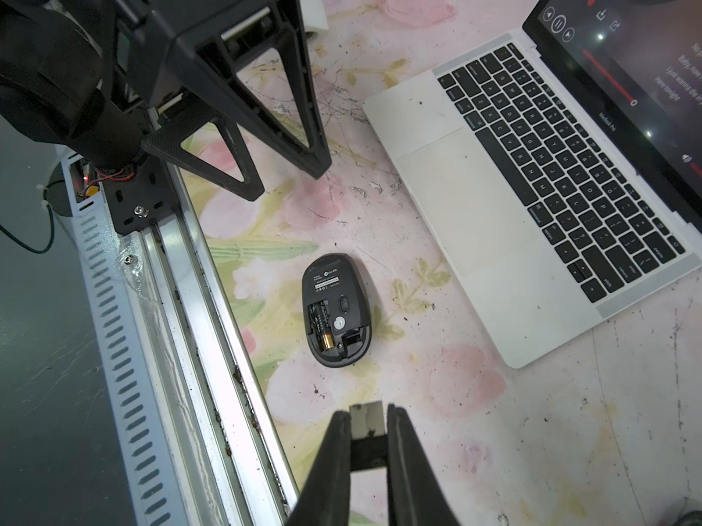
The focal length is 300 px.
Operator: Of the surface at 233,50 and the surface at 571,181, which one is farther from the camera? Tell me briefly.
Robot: The surface at 571,181 is further away.
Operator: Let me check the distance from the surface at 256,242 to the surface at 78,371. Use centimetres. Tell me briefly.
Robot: Roughly 20.5 cm.
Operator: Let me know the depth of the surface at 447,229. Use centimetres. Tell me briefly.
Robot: Looks like 28.7 cm.
